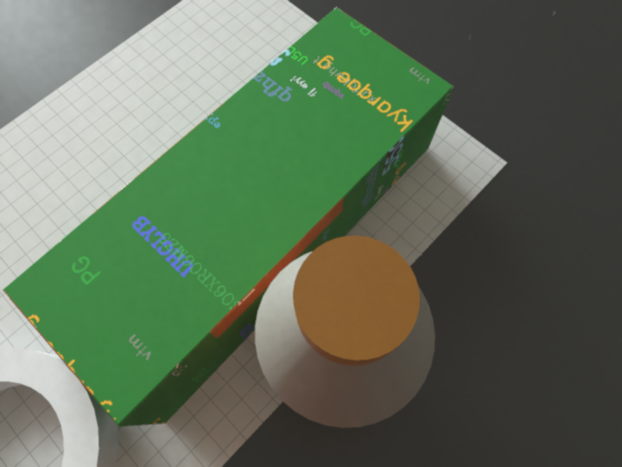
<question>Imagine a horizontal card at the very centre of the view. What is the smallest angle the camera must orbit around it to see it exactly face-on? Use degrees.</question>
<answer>21</answer>
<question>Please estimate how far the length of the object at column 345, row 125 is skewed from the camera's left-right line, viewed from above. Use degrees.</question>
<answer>47</answer>
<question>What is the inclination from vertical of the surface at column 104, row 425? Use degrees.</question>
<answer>0</answer>
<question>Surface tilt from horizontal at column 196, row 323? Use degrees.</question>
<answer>0</answer>
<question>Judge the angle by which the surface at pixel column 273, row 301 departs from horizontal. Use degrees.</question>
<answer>62</answer>
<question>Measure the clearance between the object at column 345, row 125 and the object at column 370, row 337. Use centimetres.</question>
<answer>1.6</answer>
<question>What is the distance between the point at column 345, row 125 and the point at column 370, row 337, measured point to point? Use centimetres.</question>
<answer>16.0</answer>
